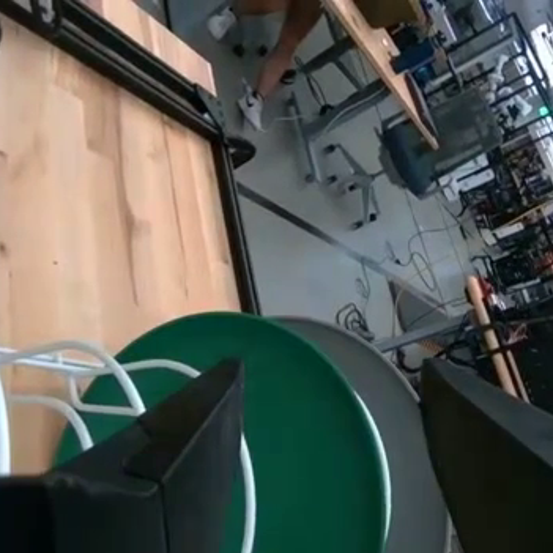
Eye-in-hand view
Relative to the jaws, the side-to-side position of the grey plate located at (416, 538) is 73 mm right.
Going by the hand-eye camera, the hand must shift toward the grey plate down.
